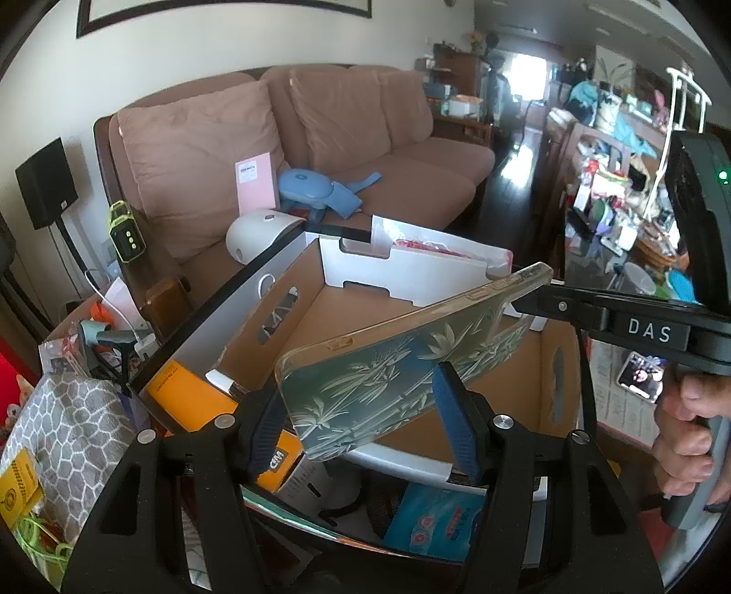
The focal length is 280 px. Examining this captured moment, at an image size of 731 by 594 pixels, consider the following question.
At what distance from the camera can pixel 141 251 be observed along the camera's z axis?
0.414 m

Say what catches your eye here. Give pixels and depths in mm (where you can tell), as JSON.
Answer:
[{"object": "clear phone case", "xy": [389, 365]}, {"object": "grey patterned pack", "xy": [69, 421]}, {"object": "blue packet", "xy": [434, 516], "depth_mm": 152}, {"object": "orange box", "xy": [191, 402], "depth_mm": 159}, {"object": "open cardboard box", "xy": [410, 292], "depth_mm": 284}]

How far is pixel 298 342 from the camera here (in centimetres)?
26.2

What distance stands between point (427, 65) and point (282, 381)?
8.838ft

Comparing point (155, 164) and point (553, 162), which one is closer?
point (155, 164)

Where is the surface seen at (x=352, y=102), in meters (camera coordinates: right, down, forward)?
(-0.052, -0.870, 1.069)

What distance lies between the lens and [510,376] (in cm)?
21.5

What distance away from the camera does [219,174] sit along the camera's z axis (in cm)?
68.3

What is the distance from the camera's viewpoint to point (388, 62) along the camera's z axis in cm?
152.7

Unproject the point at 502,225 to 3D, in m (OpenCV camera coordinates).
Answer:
(0.963, -0.480, 1.750)

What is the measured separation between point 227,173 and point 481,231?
1.511 m

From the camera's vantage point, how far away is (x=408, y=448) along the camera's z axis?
184mm

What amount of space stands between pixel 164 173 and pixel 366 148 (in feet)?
2.890

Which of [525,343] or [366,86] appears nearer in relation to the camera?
[525,343]

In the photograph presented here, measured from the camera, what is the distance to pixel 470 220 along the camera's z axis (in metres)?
1.782

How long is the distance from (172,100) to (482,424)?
3.393ft

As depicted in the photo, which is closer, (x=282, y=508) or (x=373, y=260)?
(x=282, y=508)

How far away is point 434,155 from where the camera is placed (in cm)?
131.7
